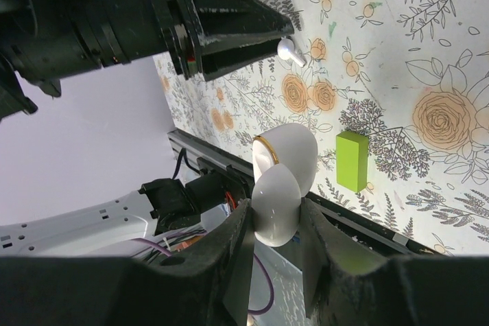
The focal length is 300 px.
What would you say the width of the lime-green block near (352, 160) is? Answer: 2.7 cm.
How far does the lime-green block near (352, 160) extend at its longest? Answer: 5.2 cm.
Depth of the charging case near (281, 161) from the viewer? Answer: 13.6 cm.
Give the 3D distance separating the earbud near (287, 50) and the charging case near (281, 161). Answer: 17.1 cm.
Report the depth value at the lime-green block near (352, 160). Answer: 25.2 cm.
